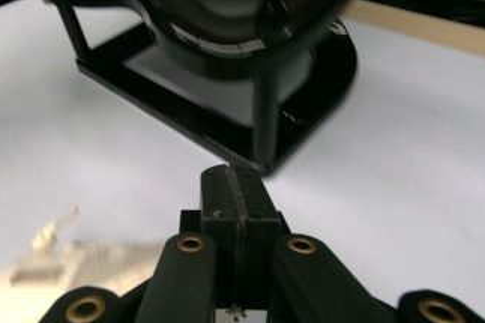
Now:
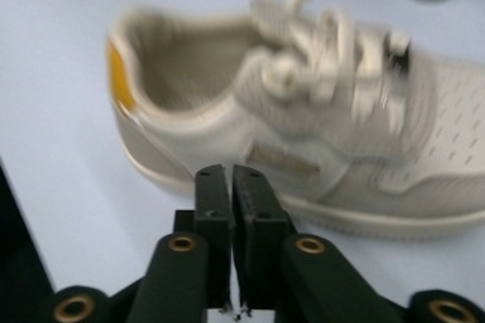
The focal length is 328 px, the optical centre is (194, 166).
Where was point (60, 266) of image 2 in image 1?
out of view
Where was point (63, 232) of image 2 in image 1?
out of view
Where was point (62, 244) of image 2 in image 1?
out of view
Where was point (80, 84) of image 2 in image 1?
out of view
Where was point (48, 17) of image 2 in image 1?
out of view
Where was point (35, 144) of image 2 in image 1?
out of view
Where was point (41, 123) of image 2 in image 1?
out of view
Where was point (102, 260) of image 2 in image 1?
out of view
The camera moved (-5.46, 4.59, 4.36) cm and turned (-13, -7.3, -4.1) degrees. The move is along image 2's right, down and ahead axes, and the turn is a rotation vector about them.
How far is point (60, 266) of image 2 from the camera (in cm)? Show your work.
Match in image 1: out of view, so can't triangulate
Estimated depth: about 15.8 cm
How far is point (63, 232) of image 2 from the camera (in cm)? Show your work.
Match in image 1: out of view, so can't triangulate
Estimated depth: about 16.6 cm
